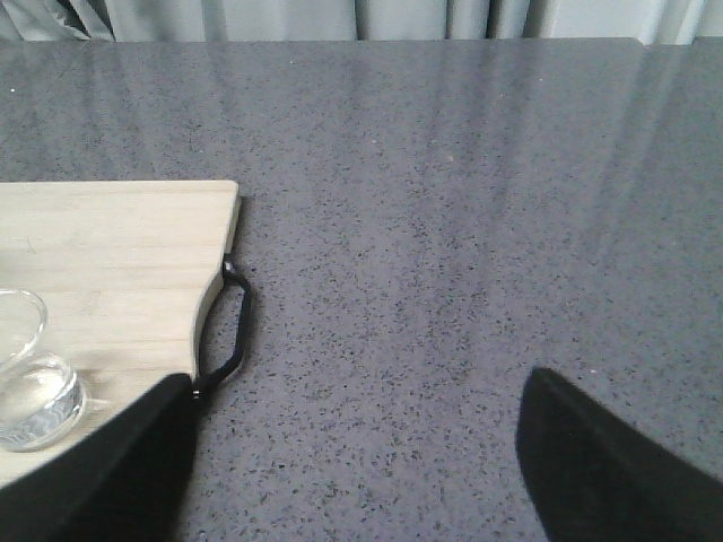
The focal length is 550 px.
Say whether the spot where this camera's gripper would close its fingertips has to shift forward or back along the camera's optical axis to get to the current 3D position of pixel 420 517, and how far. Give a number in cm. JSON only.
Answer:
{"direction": "forward", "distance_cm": 13.7}

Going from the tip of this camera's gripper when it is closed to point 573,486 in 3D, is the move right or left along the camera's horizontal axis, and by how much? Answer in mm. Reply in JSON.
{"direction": "right", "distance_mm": 34}

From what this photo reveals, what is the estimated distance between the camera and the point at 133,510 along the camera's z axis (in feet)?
0.277

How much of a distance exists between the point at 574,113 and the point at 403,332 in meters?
0.340

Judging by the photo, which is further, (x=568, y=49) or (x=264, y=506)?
(x=568, y=49)

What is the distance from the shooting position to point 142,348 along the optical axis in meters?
0.303

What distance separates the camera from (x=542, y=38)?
0.696 metres

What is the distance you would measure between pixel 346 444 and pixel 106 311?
6.28 inches

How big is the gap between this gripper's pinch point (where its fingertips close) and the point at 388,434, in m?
0.178

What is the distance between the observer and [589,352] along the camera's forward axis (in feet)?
1.070

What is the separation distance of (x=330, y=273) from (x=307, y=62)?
0.357 meters

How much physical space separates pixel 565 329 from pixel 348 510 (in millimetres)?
171

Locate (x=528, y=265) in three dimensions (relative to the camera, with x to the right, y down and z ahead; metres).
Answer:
(0.112, 0.005, 0.382)

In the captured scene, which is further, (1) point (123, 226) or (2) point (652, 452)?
(1) point (123, 226)

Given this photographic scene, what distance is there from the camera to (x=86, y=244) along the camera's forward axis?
0.368 m

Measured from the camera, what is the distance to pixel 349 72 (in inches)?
24.37

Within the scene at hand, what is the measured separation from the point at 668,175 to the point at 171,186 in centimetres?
40.4

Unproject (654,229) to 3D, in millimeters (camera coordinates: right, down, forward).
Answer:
(215, -22, 414)

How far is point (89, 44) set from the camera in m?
0.669

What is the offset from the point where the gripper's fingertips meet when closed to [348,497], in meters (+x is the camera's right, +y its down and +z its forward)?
(-0.009, 0.080, 0.144)

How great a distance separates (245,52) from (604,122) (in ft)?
1.336

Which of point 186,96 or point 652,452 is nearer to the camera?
point 652,452

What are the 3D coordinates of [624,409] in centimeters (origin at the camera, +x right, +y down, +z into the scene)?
(13.8, 8.0, 29.8)

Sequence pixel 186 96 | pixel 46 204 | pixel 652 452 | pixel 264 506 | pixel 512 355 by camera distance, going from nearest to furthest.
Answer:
pixel 652 452 → pixel 264 506 → pixel 512 355 → pixel 46 204 → pixel 186 96

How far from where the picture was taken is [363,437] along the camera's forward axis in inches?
11.18

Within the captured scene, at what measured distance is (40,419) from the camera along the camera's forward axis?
26.4cm

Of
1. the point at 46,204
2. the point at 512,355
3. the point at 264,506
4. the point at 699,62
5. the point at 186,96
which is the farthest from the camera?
the point at 699,62
